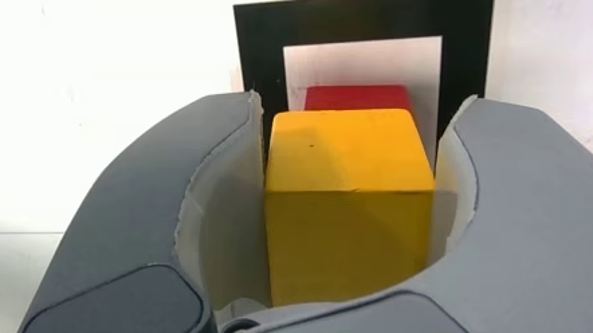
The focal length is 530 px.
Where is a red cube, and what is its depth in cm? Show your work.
Position in the image: (357, 97)
Edges: (306, 98), (409, 98)
Apparent span = 409 - 306 = 103 px
True span: about 4.0 cm
Distance from the camera = focal length * true span / apparent span = 530 * 4.0 / 103 = 20.6 cm
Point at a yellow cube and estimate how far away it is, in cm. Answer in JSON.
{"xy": [349, 206], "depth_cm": 12.1}
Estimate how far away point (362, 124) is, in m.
0.144
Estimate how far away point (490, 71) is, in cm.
20.4
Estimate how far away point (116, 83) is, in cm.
22.6
